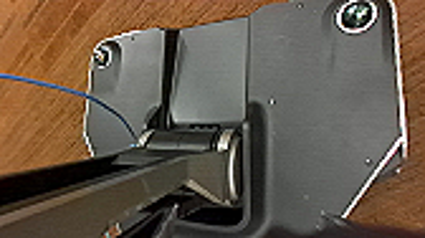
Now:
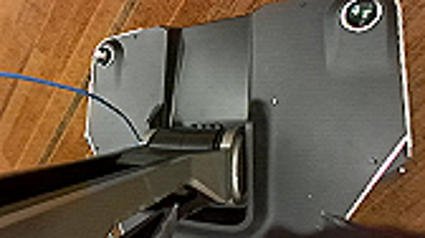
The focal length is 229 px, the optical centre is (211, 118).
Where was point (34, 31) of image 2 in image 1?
out of view
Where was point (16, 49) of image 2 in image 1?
out of view
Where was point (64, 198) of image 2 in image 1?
on the gripper
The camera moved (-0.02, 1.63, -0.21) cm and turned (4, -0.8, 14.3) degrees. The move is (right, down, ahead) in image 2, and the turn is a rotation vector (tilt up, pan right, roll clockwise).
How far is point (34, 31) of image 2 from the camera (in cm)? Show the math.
Same point in image 1: out of view, so can't triangulate
Depth by eye ≈ 106.6 cm
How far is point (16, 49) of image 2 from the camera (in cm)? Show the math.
Same point in image 1: out of view, so can't triangulate
Depth by eye ≈ 112.2 cm
